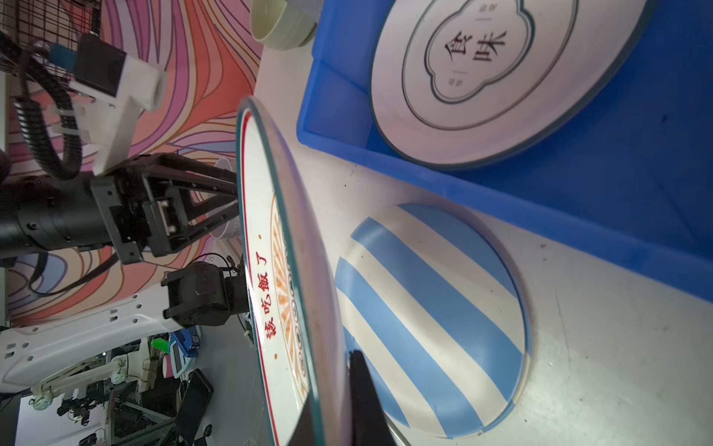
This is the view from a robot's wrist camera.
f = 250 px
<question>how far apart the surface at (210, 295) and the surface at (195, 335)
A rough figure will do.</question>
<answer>The Euclidean distance from the surface at (210, 295) to the surface at (195, 335) measures 17in.</answer>
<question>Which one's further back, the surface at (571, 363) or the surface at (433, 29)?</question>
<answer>Measured from the camera, the farther of the surface at (571, 363) and the surface at (433, 29) is the surface at (433, 29).</answer>
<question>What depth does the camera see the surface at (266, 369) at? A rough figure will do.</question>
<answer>The z-distance from the camera to the surface at (266, 369) is 8in.</answer>
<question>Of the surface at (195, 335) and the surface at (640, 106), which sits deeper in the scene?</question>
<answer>Looking at the surface at (195, 335) and the surface at (640, 106), the one further back is the surface at (195, 335).</answer>
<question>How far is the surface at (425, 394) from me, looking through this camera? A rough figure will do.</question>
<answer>The depth of the surface at (425, 394) is 9in.</answer>
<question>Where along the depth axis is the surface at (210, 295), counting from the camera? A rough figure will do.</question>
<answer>From where the picture was taken, the surface at (210, 295) is about 15in away.</answer>
